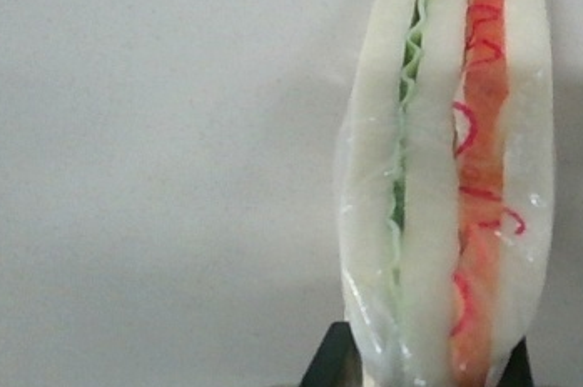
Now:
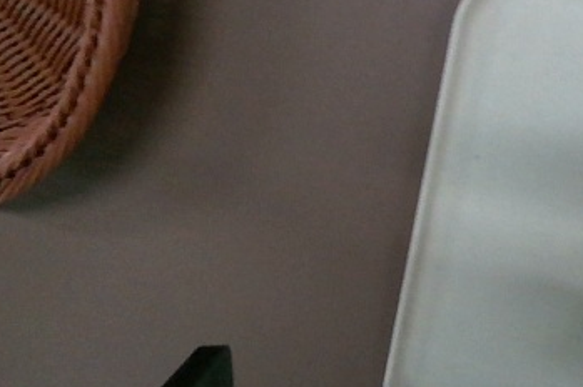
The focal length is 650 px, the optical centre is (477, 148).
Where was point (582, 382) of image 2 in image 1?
[228, 367]
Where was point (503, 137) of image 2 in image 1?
out of view
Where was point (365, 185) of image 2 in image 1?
out of view
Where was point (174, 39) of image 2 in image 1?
out of view
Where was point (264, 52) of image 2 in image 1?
out of view
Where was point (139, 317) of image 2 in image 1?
out of view
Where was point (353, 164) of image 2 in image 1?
out of view
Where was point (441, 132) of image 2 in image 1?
out of view
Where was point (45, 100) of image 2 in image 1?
out of view
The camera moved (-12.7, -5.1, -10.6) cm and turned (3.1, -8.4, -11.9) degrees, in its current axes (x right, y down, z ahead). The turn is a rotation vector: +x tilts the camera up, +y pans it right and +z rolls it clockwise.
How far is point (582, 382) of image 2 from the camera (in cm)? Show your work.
In image 1: (228, 367)
Lens distortion: small
With the camera's turn undone = (228, 367) rotated by (-3.1, 8.4, 11.9) degrees = (287, 350)
Shift in x = 287 − 582 = -295 px
Pixels from centre = 287 − 477 = -190 px
Depth = (focal length × move right − pixels from centre × move ahead) / shift = (650 × (-12.7) − (-190) × (-10.6)) / (-295) = (-8255 − 2014) / (-295) = -10269 / (-295) = 34.8 cm
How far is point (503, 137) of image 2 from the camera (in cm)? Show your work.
In image 1: out of view, so can't triangulate
Depth by eye ≈ 32.9 cm
